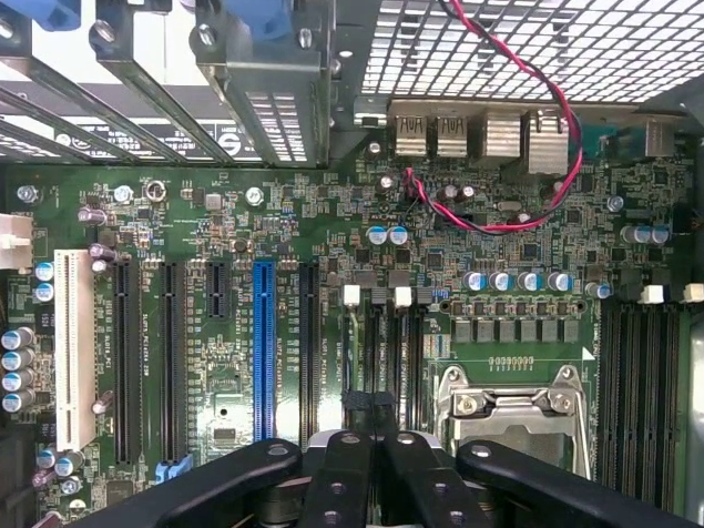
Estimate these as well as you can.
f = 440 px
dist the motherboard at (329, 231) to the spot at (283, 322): 0.047 metres
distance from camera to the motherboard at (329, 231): 0.203 metres
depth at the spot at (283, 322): 0.202 metres
